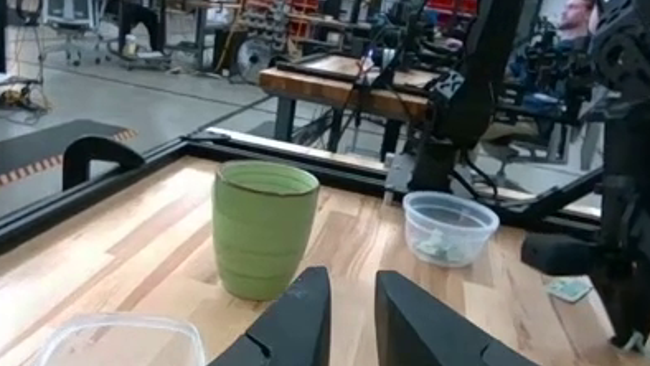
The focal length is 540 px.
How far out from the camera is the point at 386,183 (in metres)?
0.790

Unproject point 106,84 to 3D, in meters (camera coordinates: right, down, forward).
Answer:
(-1.975, -0.883, 4.789)

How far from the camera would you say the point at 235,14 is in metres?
4.950

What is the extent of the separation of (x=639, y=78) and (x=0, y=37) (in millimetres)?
4652

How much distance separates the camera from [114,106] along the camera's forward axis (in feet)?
13.713

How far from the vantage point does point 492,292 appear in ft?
1.872

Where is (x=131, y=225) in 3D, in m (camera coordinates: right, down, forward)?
(-0.217, 0.047, 0.589)

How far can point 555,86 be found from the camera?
7.204 feet

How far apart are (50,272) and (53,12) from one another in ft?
15.775

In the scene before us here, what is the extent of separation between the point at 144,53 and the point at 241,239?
538.3cm

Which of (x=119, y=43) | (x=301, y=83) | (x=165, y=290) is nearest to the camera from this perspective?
(x=165, y=290)

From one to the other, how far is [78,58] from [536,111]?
463.2 cm

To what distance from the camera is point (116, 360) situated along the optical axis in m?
0.376

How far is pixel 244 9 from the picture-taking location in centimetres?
485.1

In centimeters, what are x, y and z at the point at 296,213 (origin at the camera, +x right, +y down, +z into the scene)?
(-2.5, 2.7, 45.8)

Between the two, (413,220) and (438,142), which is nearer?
(413,220)

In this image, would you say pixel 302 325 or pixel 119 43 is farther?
pixel 119 43

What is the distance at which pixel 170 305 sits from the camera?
0.453 m

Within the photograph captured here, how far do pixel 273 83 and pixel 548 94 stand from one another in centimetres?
129.6

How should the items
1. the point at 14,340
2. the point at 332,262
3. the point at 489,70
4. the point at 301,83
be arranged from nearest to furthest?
the point at 14,340
the point at 332,262
the point at 489,70
the point at 301,83

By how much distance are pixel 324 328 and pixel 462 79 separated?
0.642 m

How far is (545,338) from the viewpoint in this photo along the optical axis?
500 mm

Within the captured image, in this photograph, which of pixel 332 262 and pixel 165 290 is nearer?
pixel 165 290
